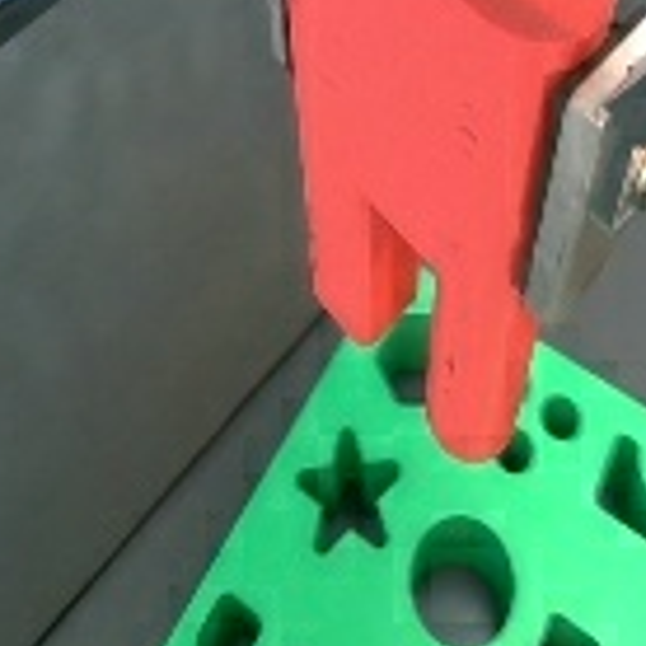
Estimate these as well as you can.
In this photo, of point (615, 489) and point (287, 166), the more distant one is point (287, 166).
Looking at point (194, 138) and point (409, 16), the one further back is point (194, 138).
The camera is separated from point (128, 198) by 0.435 m.
